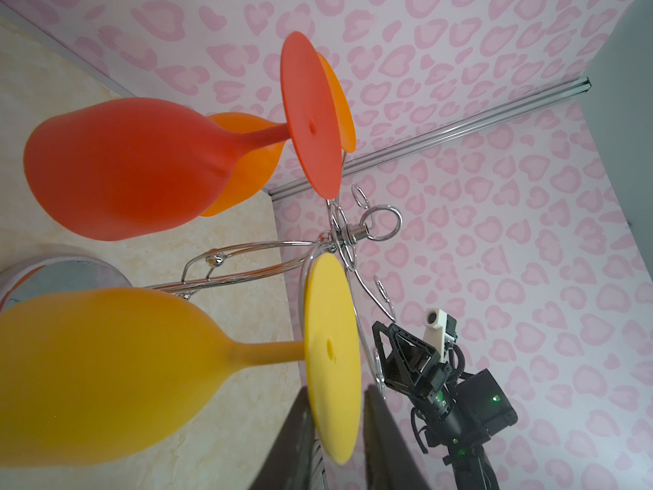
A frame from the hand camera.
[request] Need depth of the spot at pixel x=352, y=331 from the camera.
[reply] about 5.5 in
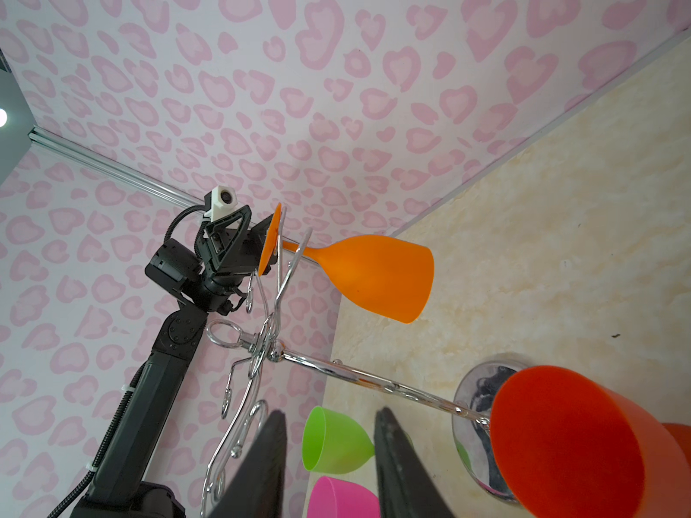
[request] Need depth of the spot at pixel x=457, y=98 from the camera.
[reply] about 19.3 in
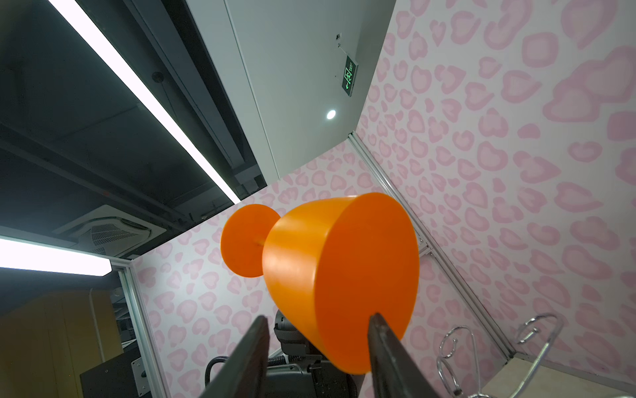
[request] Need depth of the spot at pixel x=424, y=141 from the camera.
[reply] about 27.4 in
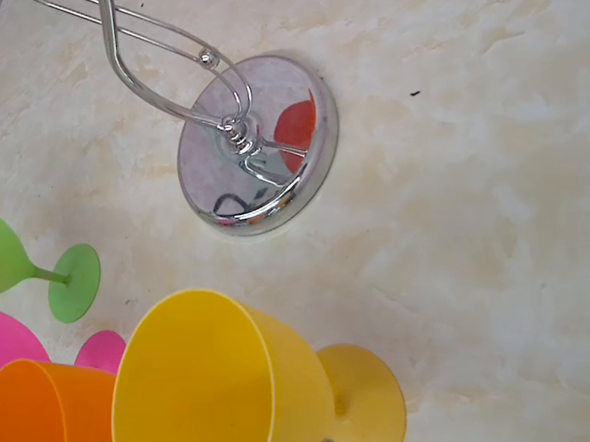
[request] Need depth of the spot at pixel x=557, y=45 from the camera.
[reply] about 13.5 in
